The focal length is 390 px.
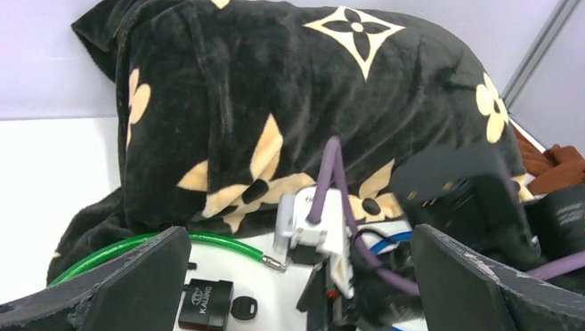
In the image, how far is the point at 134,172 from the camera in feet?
1.463

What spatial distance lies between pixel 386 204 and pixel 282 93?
0.239 m

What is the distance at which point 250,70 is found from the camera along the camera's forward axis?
0.452 meters

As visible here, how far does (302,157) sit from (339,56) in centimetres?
14.2

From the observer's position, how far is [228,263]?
0.467 metres

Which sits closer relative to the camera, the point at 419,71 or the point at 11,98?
the point at 419,71

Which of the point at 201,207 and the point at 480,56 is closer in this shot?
the point at 201,207

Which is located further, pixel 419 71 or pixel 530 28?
pixel 530 28

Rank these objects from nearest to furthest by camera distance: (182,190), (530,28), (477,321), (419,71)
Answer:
(477,321)
(182,190)
(419,71)
(530,28)

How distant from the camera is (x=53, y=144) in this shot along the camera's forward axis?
1.870ft

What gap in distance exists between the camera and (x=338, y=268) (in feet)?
0.862

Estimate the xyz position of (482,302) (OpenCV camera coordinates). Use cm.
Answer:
(4.5, 3.2, 8.8)

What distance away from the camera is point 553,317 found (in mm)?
63

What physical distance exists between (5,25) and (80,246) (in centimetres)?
33.3

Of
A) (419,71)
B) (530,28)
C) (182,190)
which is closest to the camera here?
(182,190)

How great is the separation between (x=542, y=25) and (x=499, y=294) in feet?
3.260

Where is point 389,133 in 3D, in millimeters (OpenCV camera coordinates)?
(127, -42, 502)

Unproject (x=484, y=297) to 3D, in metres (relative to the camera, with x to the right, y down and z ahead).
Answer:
(0.045, 0.031, 0.086)

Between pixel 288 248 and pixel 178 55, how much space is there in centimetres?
31.7

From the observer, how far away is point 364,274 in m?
0.285

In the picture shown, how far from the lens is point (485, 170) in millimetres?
212

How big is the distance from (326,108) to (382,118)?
0.080 meters

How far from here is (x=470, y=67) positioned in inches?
22.92
